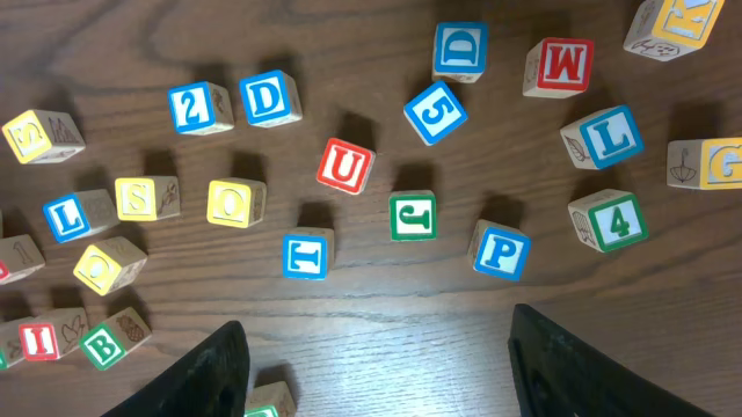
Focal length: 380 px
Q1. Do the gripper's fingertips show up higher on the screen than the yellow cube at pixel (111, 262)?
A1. no

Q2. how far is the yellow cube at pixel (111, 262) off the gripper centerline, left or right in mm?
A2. left by 188

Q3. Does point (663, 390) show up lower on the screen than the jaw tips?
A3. yes

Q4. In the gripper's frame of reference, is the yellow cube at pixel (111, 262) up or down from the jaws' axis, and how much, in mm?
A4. down by 79

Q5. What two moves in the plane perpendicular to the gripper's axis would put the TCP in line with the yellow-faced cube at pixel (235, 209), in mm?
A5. left by 91 / down by 37

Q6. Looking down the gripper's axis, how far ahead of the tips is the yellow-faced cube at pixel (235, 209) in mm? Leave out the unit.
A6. 161

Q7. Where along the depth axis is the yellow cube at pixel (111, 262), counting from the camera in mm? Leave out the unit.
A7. 273

